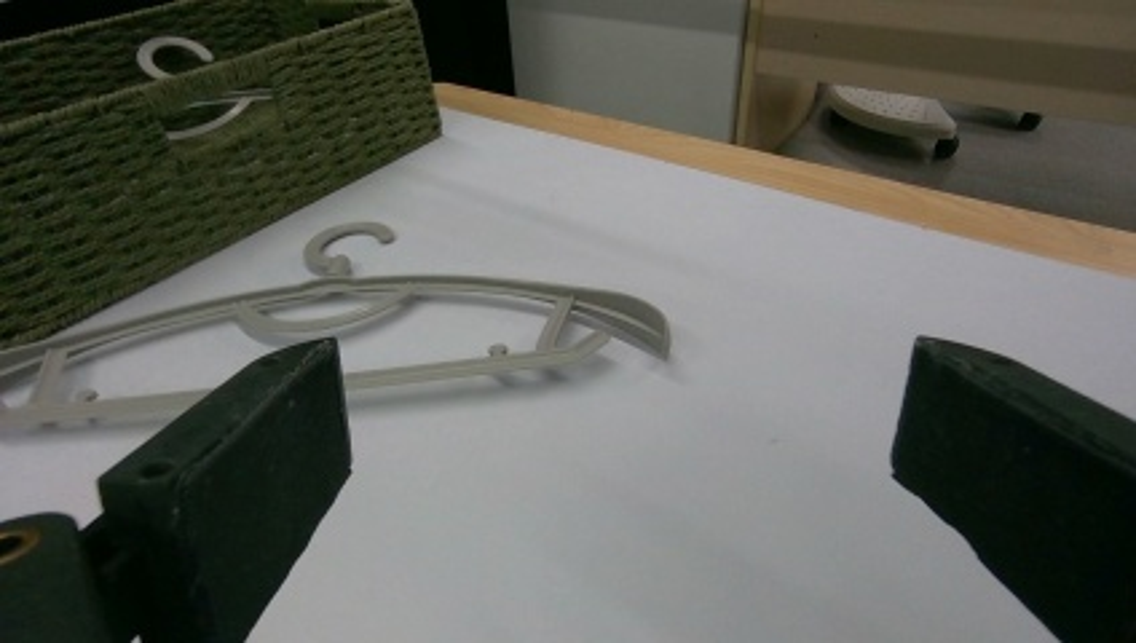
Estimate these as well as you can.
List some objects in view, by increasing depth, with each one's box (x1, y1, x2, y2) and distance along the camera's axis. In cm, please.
- gray plastic hanger: [0, 222, 670, 429]; 32.3 cm
- green woven basket: [0, 0, 439, 348]; 38.1 cm
- gray plastic hanger: [137, 35, 273, 142]; 43.5 cm

